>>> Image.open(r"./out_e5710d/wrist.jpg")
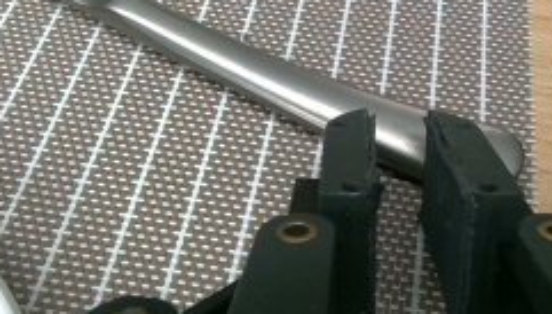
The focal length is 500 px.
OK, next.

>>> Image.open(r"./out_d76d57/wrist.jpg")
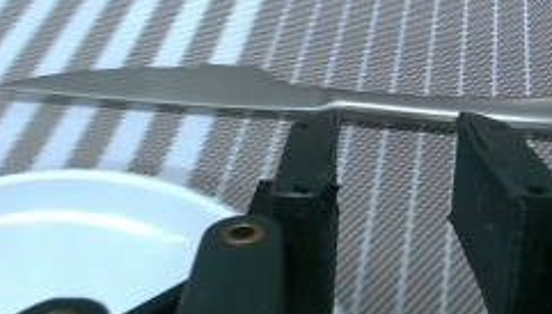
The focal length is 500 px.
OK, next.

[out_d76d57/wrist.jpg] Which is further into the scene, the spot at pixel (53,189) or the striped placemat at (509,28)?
The striped placemat at (509,28)
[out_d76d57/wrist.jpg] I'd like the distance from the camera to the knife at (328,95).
Approx. 18.5 cm
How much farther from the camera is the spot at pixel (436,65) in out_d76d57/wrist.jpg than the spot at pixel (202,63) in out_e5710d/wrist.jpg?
6.2 cm
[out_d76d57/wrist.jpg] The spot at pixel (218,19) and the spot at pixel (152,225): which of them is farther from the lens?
The spot at pixel (218,19)
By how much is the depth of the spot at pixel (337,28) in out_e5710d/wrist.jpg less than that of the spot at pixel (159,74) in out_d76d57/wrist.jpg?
6.6 cm
